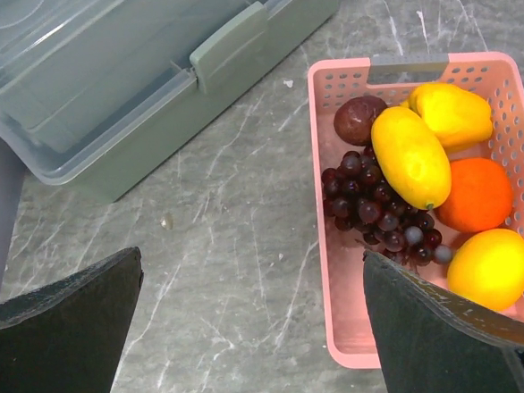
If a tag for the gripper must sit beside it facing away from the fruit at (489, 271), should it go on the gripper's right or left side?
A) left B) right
A
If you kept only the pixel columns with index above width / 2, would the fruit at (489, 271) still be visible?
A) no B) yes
B
